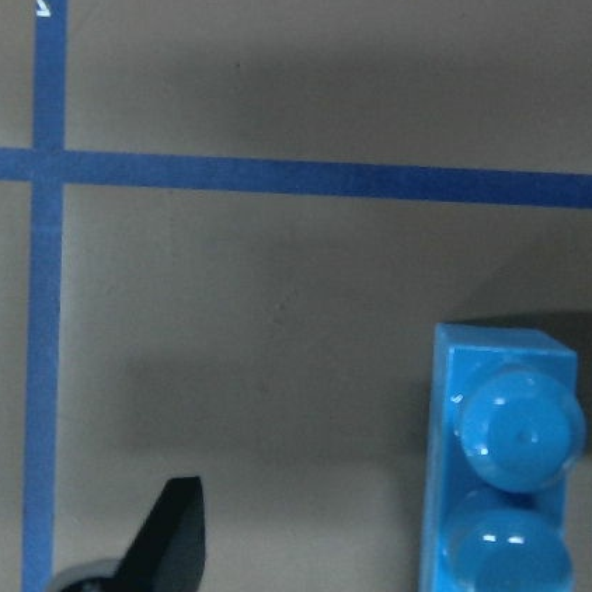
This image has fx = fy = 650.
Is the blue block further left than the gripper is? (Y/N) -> N.
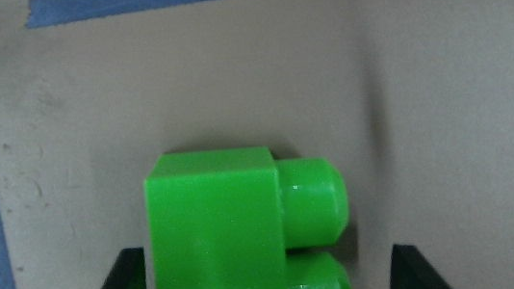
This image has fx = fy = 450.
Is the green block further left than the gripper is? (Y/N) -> Y.
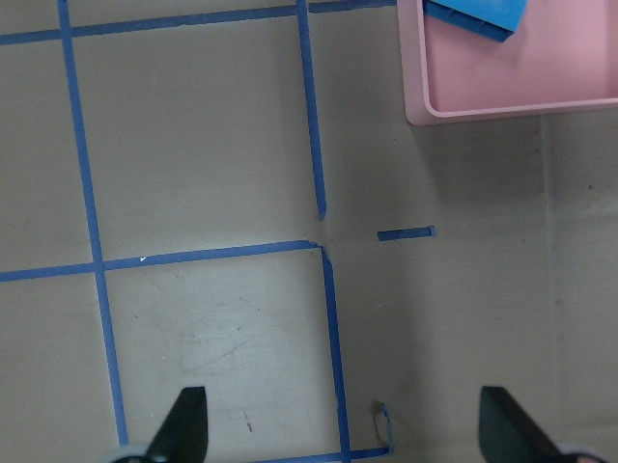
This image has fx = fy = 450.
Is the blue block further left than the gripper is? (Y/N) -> N.
